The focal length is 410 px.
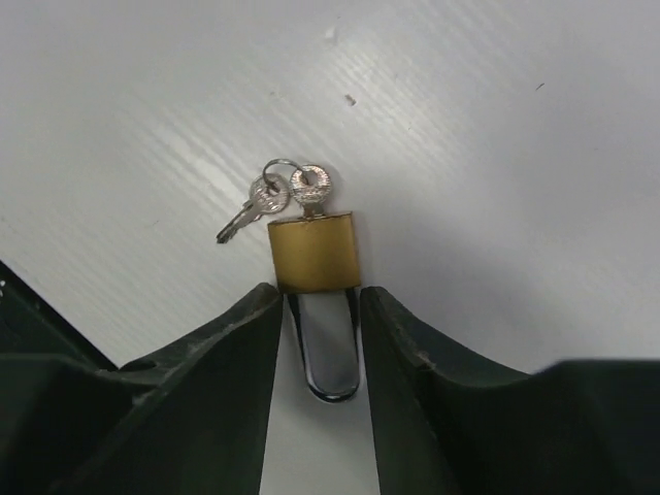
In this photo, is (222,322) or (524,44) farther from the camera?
(524,44)

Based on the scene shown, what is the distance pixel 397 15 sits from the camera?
5.33 inches

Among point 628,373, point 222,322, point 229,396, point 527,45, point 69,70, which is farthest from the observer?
point 69,70

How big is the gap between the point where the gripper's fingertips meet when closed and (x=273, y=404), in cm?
5.1

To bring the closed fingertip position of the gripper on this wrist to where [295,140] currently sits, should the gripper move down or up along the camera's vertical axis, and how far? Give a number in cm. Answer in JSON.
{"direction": "up", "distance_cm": 5.6}

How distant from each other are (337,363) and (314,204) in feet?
0.202

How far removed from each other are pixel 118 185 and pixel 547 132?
0.158 metres

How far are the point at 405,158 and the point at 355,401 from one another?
9.4cm

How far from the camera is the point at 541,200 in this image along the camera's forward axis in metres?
0.138

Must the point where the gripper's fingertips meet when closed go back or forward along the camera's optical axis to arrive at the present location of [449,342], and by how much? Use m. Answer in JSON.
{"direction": "back", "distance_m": 0.059}

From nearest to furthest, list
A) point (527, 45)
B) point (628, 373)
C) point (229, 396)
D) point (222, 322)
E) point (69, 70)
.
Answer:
point (628, 373)
point (229, 396)
point (222, 322)
point (527, 45)
point (69, 70)

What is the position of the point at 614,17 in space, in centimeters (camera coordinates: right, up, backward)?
(9.1, 7.2, -12.7)

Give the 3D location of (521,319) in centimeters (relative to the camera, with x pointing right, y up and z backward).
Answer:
(7.0, -2.7, -14.5)

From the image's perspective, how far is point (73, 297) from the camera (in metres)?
0.166

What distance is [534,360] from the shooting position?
0.481 ft

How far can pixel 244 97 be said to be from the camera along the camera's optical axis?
0.146 m

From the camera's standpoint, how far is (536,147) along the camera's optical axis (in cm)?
13.6

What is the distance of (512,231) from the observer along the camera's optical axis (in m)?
0.141

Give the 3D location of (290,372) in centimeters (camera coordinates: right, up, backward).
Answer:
(-1.5, -5.1, -15.9)

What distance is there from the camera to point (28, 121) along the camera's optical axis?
158mm

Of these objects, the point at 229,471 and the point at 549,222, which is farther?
the point at 549,222

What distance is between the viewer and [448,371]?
0.071m

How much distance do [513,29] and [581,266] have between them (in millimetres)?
83

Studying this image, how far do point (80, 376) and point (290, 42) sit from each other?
0.134 metres

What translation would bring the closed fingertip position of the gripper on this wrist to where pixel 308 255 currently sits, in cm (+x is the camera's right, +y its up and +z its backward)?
(-0.4, 1.5, 1.1)

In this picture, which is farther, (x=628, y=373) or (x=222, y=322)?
(x=222, y=322)

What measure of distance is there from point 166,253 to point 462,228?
112mm
